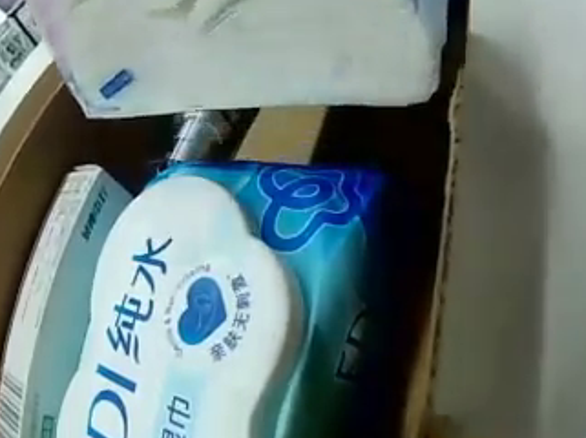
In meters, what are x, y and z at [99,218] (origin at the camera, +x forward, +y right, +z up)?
(0.132, -0.073, 0.003)

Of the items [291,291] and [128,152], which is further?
[128,152]

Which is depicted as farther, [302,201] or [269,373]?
[302,201]

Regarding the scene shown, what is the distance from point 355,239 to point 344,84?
0.04 meters

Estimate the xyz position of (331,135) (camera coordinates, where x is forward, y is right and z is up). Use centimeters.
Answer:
(17.9, 1.7, 3.9)

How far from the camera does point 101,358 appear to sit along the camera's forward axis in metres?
0.09

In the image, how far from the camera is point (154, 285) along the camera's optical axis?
96 mm

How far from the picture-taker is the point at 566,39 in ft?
0.56

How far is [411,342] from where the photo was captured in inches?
4.54

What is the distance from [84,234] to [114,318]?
1.75 inches

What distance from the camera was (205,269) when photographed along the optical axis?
0.09 m

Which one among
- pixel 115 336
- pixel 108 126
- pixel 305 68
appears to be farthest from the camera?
pixel 108 126

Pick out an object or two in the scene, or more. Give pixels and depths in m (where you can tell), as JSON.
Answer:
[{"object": "slim white carton", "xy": [50, 316]}, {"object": "white table", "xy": [579, 198], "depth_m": 0.123}, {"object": "wet wipes pack", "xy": [188, 358], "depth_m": 0.082}]

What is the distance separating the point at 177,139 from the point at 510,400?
182mm

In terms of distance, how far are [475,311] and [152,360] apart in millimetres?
103

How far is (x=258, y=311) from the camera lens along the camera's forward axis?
0.268 ft

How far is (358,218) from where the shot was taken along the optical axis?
9.6cm

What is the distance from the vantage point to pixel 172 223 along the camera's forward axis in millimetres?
104
